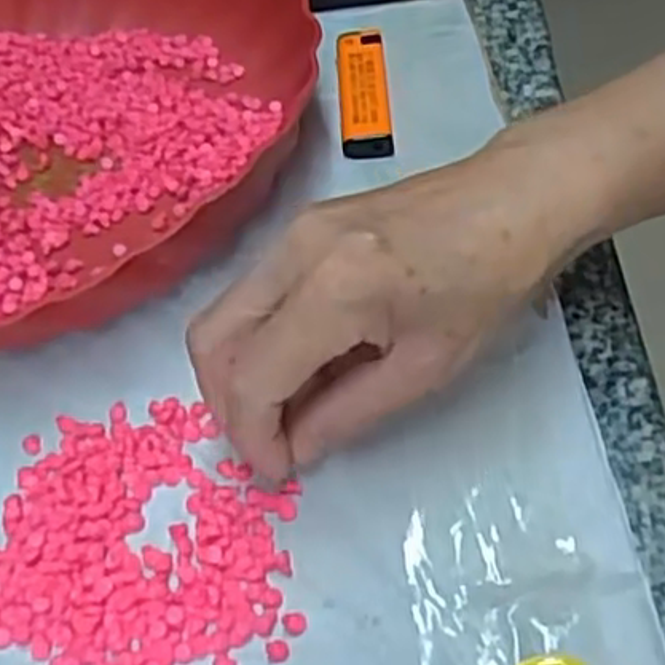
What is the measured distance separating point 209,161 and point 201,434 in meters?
0.134

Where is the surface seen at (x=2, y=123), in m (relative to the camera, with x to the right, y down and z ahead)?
(-0.161, -0.103, 0.494)

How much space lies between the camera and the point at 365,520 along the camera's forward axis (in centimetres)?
34.9

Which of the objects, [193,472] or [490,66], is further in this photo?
[490,66]

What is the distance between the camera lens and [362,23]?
0.519 meters

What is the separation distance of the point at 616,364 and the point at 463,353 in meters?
0.088

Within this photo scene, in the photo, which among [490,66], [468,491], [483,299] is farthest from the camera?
[490,66]

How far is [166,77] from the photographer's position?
50.1 centimetres

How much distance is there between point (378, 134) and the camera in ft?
1.455

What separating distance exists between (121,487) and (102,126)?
0.618 ft

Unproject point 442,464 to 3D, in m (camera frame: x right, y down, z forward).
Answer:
(0.039, 0.045, 0.360)

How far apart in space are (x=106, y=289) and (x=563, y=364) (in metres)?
0.171

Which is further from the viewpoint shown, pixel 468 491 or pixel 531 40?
pixel 531 40

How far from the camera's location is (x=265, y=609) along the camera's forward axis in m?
0.337

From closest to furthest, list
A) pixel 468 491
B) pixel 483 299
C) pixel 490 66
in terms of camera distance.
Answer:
pixel 483 299 < pixel 468 491 < pixel 490 66

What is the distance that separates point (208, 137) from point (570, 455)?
21.8 centimetres

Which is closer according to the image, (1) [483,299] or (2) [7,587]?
(1) [483,299]

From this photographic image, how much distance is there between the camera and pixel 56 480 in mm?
371

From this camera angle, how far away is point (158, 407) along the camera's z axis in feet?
1.244

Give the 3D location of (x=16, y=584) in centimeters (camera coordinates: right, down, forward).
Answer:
(-10.3, 8.1, 35.2)

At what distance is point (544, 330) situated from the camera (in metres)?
0.386

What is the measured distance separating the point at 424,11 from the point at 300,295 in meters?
0.269

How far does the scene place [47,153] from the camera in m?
0.476
